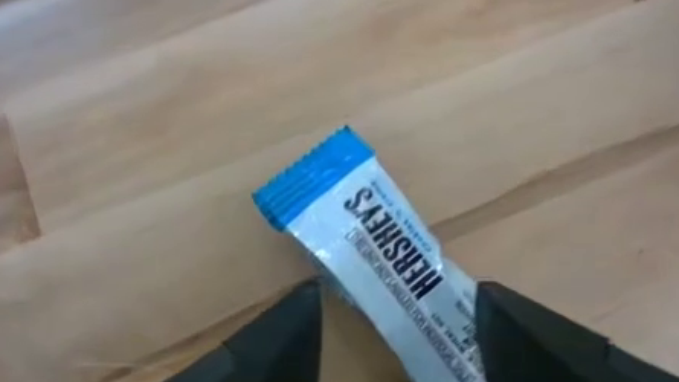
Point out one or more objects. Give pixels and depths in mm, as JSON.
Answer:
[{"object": "blue-and-white candy", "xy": [391, 266], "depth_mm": 119}]

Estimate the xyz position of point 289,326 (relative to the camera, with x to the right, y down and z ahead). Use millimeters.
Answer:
(-8, 22, 81)

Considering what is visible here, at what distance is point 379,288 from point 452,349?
0.072 feet

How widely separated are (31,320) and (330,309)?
7.9cm

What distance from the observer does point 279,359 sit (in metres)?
0.070

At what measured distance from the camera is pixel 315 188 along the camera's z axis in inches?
4.94

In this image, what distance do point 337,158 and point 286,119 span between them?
0.023 m

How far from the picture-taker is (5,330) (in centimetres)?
13.0

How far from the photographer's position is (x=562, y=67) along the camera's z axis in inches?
5.63

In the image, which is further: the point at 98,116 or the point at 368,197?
the point at 98,116

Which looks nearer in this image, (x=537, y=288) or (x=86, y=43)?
(x=537, y=288)

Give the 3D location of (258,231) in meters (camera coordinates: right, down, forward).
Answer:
(-0.022, 0.011, 0.134)

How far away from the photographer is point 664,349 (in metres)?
0.123

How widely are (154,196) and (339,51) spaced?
0.219ft

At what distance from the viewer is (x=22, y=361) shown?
12.8cm

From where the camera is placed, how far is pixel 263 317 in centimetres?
8.5

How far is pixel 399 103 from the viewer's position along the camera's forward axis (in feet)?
0.466
